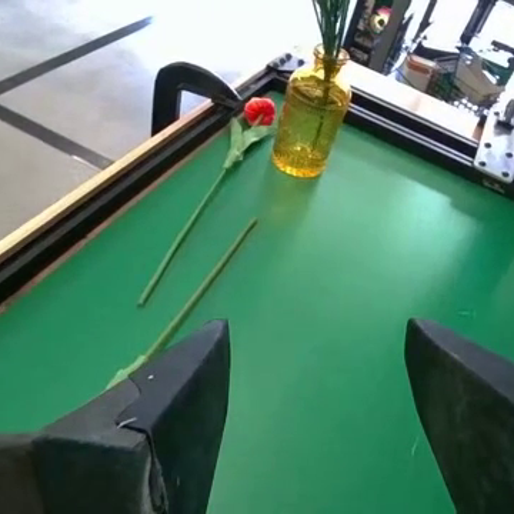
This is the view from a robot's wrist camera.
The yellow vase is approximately 6.1 cm in width.
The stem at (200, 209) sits 42.9 cm from the camera.
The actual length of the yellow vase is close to 12.0 cm.
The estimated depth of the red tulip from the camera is 52.5 cm.
